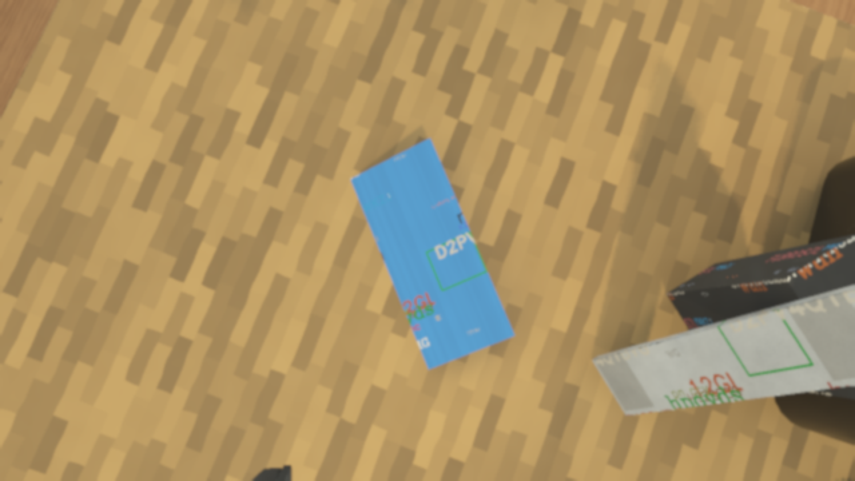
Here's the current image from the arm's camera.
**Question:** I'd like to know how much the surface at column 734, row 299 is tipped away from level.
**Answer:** about 90 deg

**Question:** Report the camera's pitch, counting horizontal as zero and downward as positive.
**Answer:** about 83 deg

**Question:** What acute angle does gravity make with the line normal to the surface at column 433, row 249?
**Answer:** about 22 deg

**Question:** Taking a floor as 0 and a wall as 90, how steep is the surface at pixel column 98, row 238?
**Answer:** about 0 deg

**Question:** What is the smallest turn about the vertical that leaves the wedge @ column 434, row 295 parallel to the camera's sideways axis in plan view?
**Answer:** about 67 deg

